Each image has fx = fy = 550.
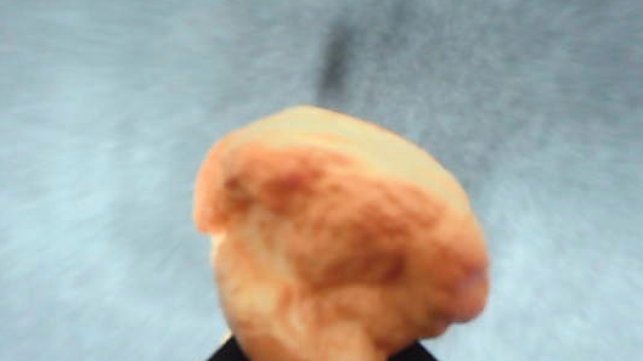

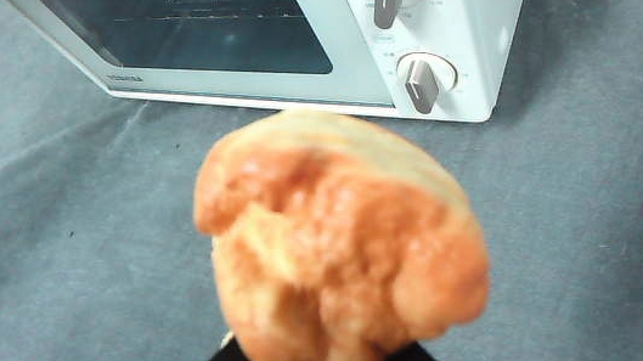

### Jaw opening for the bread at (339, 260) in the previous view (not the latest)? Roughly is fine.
roughly 4 centimeters

